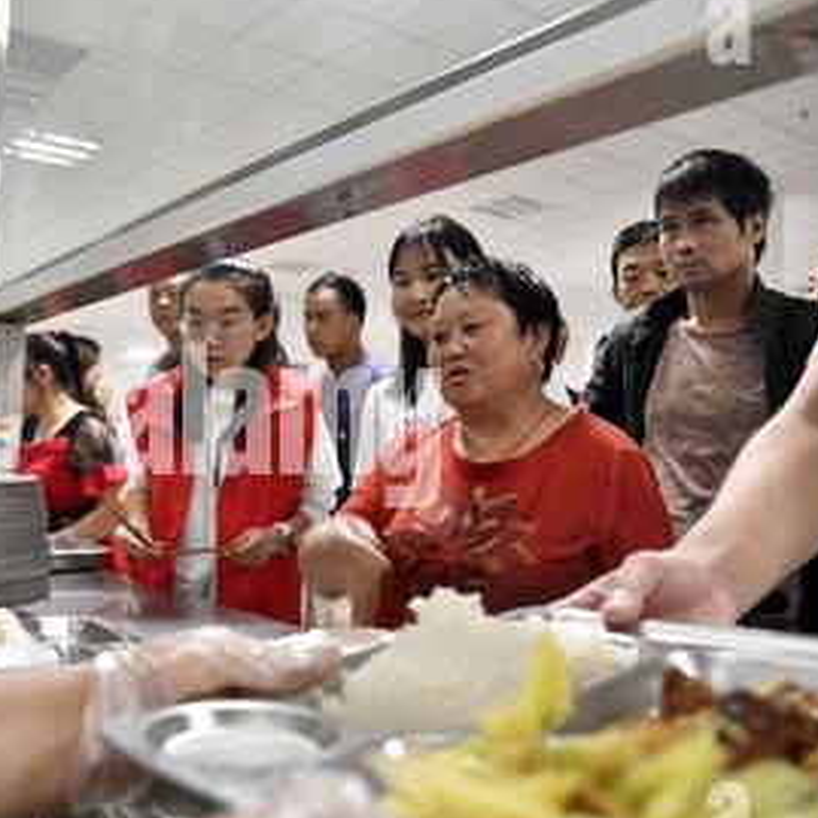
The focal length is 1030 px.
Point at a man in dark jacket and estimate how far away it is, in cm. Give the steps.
Location: (713, 357)
Edges: (688, 156), (767, 624)
Size in pixels = sqrt((767 - 688)**2 + (624 - 156)**2) = 475 px
Real size ~ 75.3 cm
Depth = focal length * real size / size in pixels = 1030 * 75.3 / 475 = 163.3 cm
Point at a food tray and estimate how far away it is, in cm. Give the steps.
Location: (235, 746)
Edges: (110, 743), (378, 737)
Size in pixels = sqrt((378 - 110)**2 + (743 - 737)**2) = 268 px
Real size ~ 12.9 cm
Depth = focal length * real size / size in pixels = 1030 * 12.9 / 268 = 49.6 cm
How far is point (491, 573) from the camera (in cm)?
122.9
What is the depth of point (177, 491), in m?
1.969
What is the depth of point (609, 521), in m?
1.226
